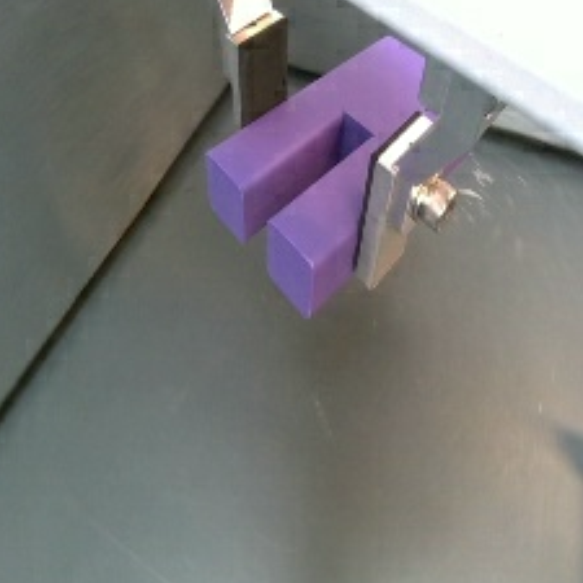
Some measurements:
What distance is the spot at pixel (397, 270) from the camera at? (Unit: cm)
22.2 centimetres.
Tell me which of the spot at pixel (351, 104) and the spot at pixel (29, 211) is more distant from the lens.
The spot at pixel (29, 211).
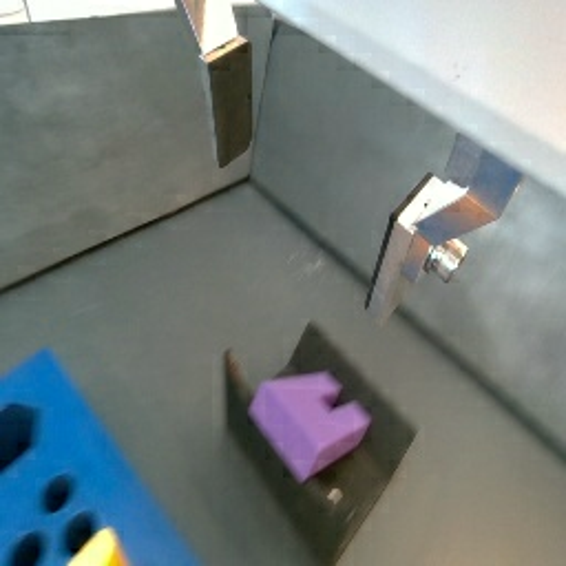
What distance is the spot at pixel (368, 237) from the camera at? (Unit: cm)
43.9 centimetres.
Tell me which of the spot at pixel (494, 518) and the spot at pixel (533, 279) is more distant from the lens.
The spot at pixel (533, 279).
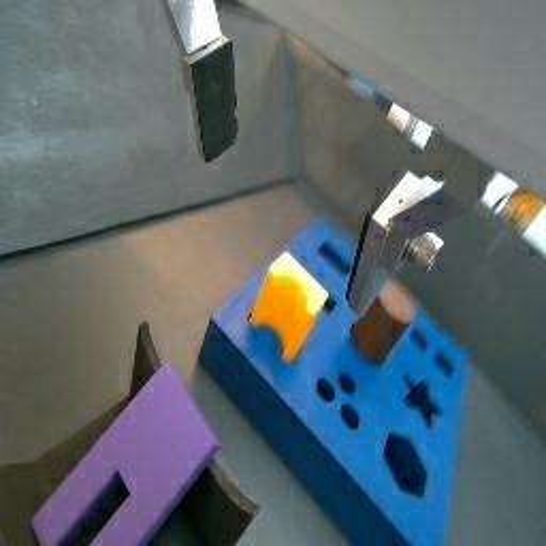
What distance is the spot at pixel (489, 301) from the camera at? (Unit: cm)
47.3 centimetres.
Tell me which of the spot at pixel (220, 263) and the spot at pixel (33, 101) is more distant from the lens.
The spot at pixel (220, 263).
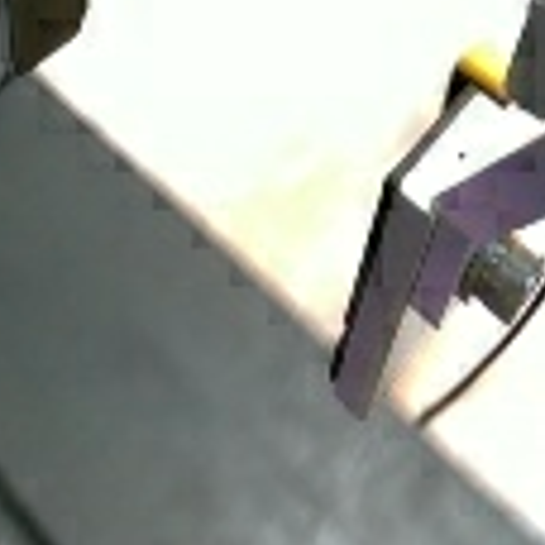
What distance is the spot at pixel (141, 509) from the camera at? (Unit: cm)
42.3 centimetres.
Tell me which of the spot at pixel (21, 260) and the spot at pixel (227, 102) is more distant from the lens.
The spot at pixel (227, 102).
